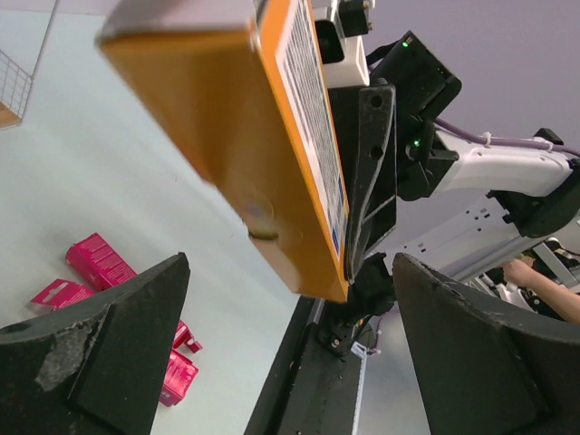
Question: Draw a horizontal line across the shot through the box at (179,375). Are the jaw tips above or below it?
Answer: above

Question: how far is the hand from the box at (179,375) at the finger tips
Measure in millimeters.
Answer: 298

